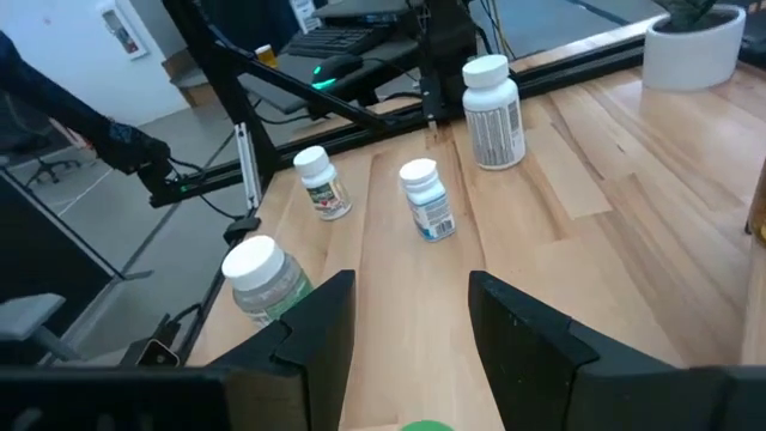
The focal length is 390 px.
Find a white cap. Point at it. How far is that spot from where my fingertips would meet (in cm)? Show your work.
Where the fingertips would meet: at (418, 284), depth ≈ 10.9 cm
White cap: at (254, 262), depth ≈ 31.5 cm
Forward = object depth − fingertip depth = 31.5 − 10.9 = 20.6 cm
Right of the fingertips ≈ -11.3 cm
Down from the fingertips ≈ 1.8 cm
Distance = √(forward² + right² + down²) = √(20.6² + (-11.3)² + 1.8²) = 23.6 cm
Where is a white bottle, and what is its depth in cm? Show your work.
Position in the image: (491, 96)
Edge pixels: (485, 55), (499, 168)
Size in the image = √((499 − 485)² + (168 − 55)²) = 114 px
Real size ≈ 13.7 cm
Depth = focal length × real size ÷ size in the image = 390 × 13.7 ÷ 114 = 46.9 cm
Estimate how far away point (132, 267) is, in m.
2.398
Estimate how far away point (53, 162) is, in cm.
465.6
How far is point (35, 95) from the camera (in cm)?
58.9
